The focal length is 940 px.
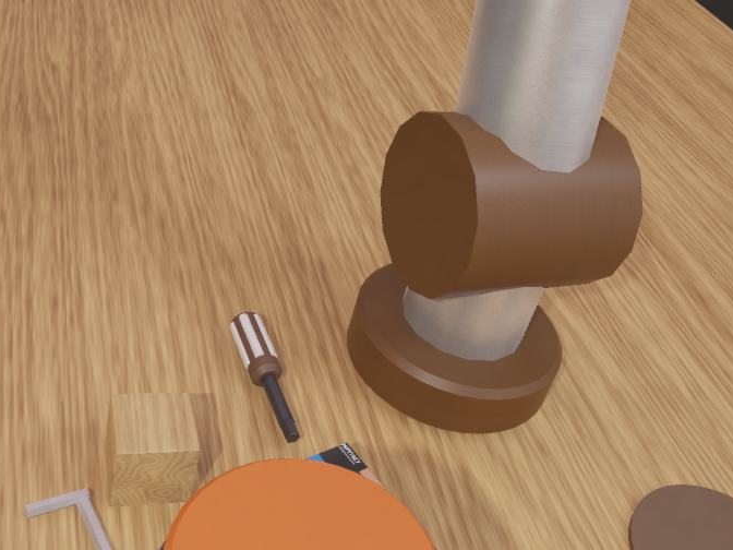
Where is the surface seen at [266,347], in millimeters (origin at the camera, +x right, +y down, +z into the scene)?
(-55, 40, 518)

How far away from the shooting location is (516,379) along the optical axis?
1.708 feet

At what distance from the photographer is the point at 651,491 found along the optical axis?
0.526 m

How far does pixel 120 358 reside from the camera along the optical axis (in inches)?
20.12

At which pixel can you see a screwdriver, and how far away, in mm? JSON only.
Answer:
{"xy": [263, 367], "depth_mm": 507}

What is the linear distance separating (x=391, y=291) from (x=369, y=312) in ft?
0.089

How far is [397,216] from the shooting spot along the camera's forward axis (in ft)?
1.668

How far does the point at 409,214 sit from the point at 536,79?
0.100 metres

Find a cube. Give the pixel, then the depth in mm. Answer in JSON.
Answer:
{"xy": [151, 449], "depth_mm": 419}

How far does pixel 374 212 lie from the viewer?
0.692 m

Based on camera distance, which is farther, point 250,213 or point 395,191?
point 250,213

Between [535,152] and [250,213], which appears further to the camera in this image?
[250,213]

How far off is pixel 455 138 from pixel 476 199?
34mm

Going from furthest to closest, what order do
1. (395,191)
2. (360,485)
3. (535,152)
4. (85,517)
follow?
(395,191) → (535,152) → (85,517) → (360,485)

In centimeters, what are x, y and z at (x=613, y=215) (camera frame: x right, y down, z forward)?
(12.7, -3.1, 48.0)

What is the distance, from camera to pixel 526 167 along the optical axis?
45.6 centimetres

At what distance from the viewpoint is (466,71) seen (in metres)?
0.472

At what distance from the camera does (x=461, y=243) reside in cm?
45.5

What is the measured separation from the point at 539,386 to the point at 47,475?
0.261m
